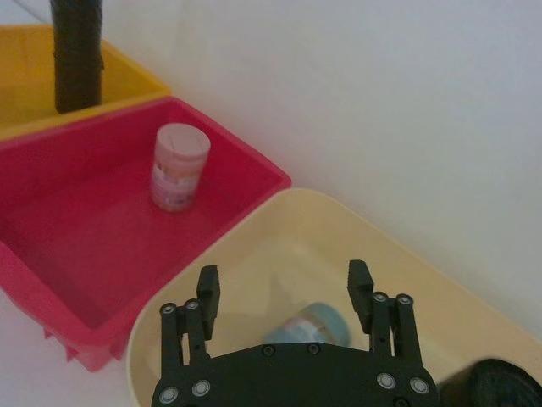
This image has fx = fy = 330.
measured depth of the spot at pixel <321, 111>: 14.7in
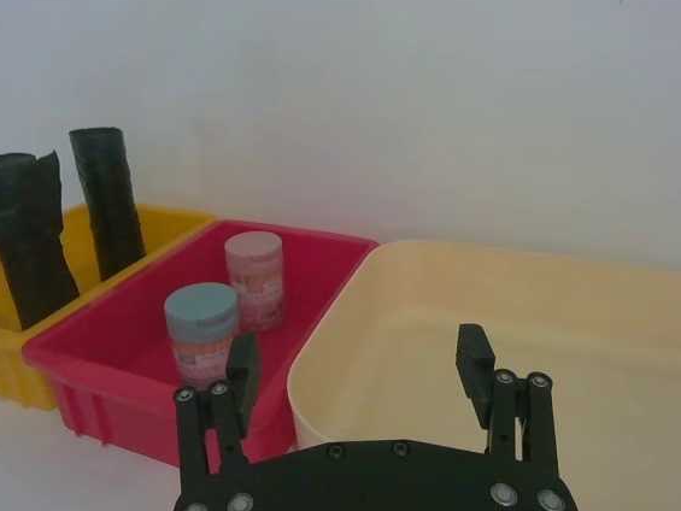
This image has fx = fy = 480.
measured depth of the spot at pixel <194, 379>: 12.9in
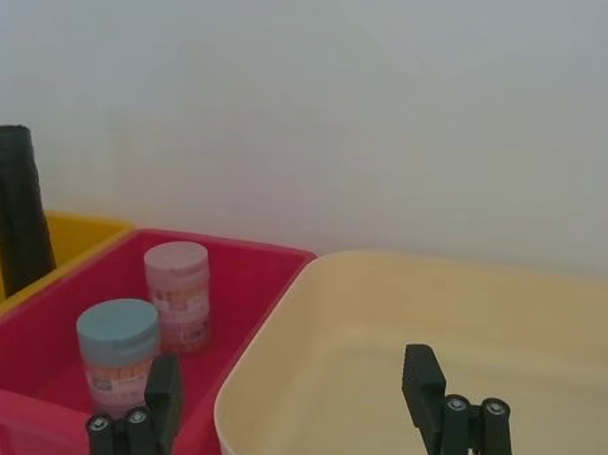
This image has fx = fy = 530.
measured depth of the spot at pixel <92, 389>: 12.3in
